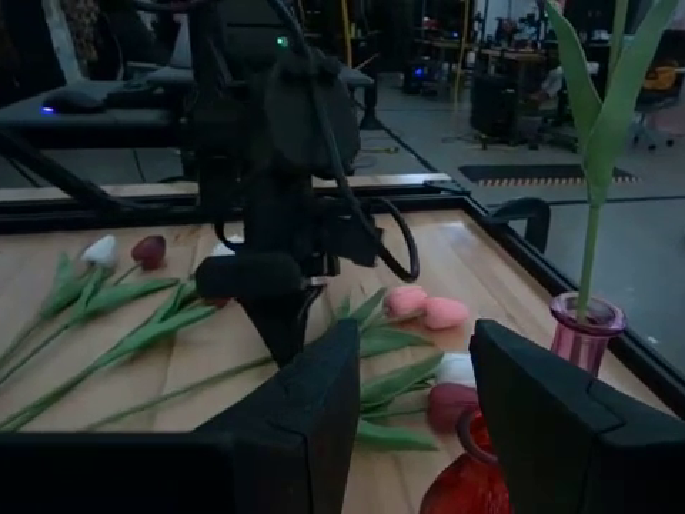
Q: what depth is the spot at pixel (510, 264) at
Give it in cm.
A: 54.4 cm
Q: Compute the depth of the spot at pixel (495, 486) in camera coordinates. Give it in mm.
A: 189 mm
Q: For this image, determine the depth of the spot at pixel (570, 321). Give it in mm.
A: 201 mm
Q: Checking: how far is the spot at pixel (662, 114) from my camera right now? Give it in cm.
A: 423.9 cm
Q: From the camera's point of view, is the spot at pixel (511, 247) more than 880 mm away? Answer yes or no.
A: no
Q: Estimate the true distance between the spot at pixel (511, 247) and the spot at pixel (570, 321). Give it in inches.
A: 15.1 in
